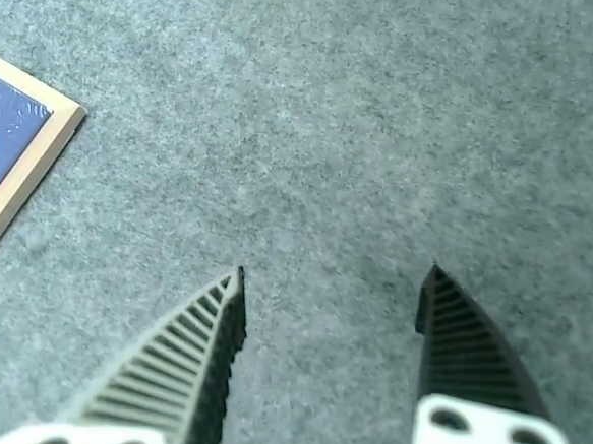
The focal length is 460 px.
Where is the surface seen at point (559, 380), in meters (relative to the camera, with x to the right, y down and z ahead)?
(0.121, 0.073, 0.212)

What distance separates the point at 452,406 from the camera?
0.08 meters

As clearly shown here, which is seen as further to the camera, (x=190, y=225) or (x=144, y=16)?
(x=144, y=16)

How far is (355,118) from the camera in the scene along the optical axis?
24.3 centimetres

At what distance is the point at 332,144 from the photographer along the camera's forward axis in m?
0.24

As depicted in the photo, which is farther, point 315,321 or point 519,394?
point 315,321

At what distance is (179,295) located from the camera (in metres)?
0.23

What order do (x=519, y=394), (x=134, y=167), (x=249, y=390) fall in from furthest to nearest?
1. (x=134, y=167)
2. (x=249, y=390)
3. (x=519, y=394)

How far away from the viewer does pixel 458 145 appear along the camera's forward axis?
9.31 inches

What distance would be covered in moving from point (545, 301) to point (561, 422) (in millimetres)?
54

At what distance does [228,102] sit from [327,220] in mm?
85

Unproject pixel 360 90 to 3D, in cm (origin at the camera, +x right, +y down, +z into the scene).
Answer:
(3.5, -7.1, 24.6)

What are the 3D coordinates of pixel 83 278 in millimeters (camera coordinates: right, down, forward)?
(-109, 29, 237)

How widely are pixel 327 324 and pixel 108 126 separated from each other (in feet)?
0.52

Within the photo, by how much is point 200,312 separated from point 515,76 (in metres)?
0.21

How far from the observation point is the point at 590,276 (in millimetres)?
219

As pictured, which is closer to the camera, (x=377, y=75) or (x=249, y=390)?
(x=249, y=390)

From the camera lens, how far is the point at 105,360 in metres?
0.23

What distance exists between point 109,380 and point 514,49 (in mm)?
250

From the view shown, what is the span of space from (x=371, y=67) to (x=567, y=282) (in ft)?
0.48

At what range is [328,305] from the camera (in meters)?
0.23

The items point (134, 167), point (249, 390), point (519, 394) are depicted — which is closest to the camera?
point (519, 394)

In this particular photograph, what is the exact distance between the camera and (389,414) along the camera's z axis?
216 mm
